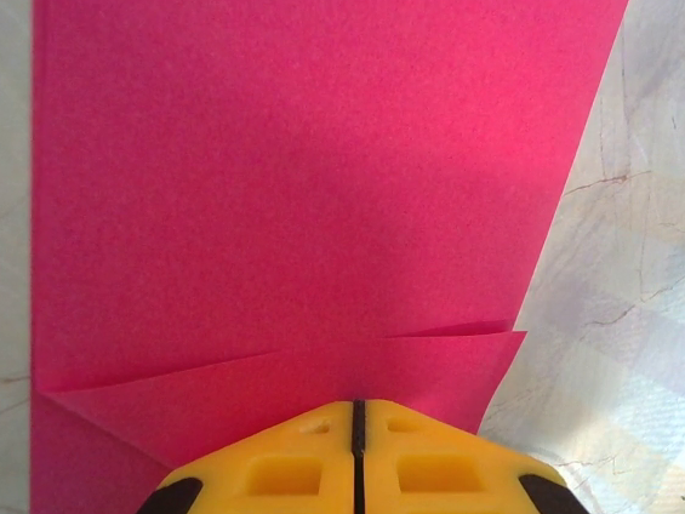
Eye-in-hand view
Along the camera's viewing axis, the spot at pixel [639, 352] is 6.8 inches out.
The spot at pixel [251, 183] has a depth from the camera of 2.5 inches.
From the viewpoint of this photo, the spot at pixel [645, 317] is 6.5 inches away.
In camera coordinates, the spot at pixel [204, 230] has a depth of 2.5 inches.
